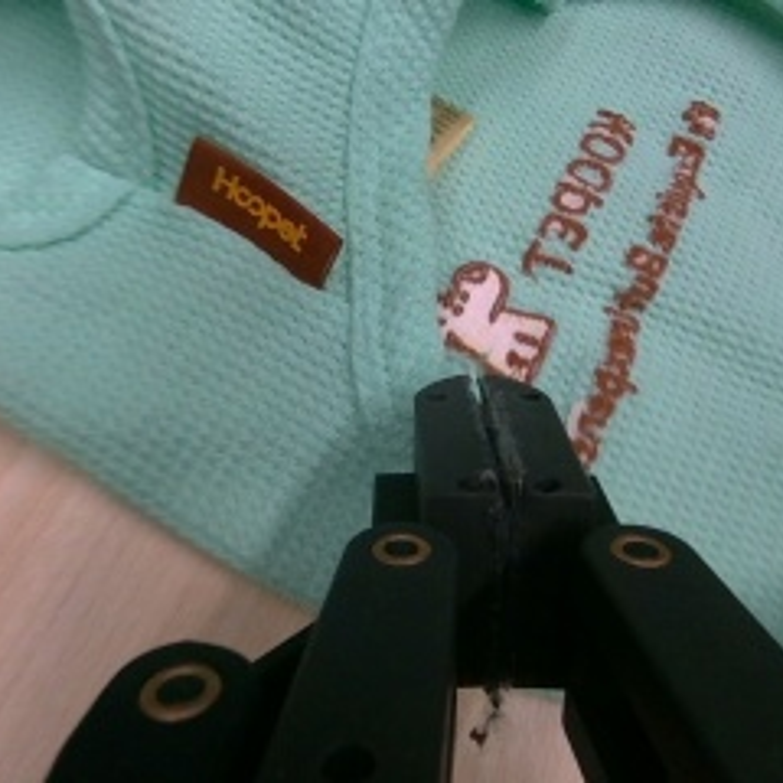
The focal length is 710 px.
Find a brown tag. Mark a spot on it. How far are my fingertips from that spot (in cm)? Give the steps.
Where the fingertips would meet: pixel (474, 438), depth ≈ 11.4 cm
Brown tag: pixel (230, 190), depth ≈ 10.0 cm
Forward = object depth - fingertip depth = 10.0 - 11.4 = -1.4 cm
Right of the fingertips ≈ -3.6 cm
Down from the fingertips ≈ -3.6 cm
Total distance = sqrt(forward^2 + right^2 + down^2) = sqrt((-1.4)^2 + (-3.6)^2 + (-3.6)^2) = 5.3 cm
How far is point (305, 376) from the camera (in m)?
0.10
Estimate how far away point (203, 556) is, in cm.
11.4
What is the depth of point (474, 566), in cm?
7.6
